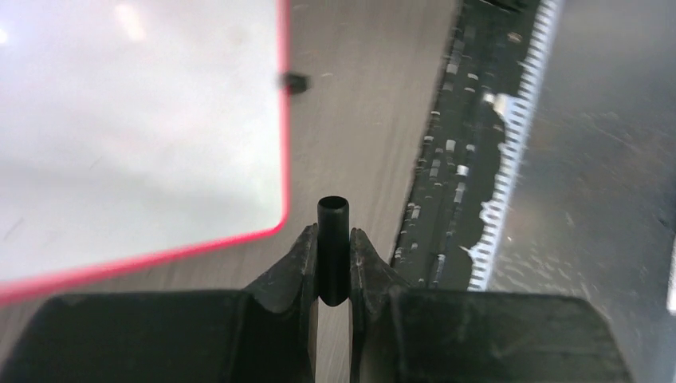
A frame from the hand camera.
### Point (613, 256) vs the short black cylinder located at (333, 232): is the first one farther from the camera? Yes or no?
Yes.

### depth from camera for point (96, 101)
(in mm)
About 203mm.

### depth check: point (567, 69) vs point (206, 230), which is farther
Point (567, 69).

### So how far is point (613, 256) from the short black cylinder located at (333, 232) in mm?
About 518mm.

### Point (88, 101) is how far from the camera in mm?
About 200mm.

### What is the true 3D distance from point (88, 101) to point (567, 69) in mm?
About 518mm.

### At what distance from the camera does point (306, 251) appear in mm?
About 111mm.

